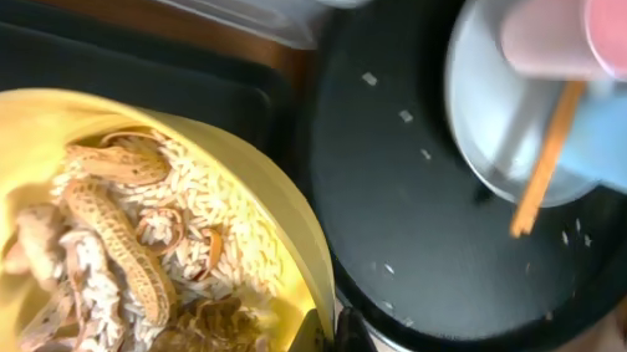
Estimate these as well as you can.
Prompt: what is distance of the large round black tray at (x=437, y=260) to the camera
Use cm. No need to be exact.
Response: About 32 cm.

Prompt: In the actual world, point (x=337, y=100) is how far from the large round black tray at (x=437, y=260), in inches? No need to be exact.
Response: About 6 in.

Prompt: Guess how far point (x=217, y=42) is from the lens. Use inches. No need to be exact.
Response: About 10 in.

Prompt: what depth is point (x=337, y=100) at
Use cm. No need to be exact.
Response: About 28 cm.

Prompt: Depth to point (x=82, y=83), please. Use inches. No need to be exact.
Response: About 9 in.

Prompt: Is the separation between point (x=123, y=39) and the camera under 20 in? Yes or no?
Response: Yes.

